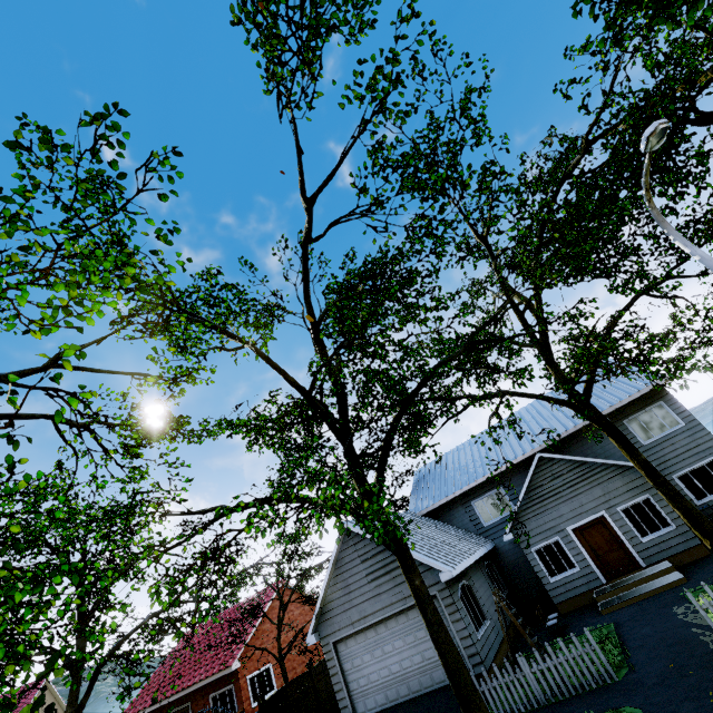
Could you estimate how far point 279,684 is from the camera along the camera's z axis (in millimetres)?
21500

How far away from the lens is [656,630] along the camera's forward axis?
396 inches

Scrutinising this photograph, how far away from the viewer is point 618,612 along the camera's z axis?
12438 millimetres

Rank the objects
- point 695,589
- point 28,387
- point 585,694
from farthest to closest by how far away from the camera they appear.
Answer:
point 695,589
point 585,694
point 28,387

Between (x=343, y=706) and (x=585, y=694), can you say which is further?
(x=343, y=706)

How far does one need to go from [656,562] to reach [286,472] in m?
15.0

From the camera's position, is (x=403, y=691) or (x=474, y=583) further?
(x=474, y=583)

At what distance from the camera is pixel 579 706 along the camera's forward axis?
855 centimetres

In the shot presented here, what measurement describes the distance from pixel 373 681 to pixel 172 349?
14.6 m

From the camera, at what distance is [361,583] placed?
14484 millimetres

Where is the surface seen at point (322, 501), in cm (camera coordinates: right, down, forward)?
(-67, 287, 704)

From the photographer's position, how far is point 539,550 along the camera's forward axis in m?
16.0

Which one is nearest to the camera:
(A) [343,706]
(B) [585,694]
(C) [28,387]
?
(C) [28,387]

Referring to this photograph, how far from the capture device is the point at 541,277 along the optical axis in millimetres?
9898

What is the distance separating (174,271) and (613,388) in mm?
22355

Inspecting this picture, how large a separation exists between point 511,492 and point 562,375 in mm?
9653

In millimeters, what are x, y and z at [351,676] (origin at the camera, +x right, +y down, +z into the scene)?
(-193, 12332, 13727)

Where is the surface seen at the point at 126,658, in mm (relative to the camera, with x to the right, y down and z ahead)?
(-11031, 14503, 17094)

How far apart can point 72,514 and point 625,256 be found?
690 inches

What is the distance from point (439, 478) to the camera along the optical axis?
2359 cm

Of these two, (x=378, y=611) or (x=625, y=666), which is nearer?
(x=625, y=666)

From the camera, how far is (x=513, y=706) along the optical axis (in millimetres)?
9680

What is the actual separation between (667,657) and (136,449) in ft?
47.8
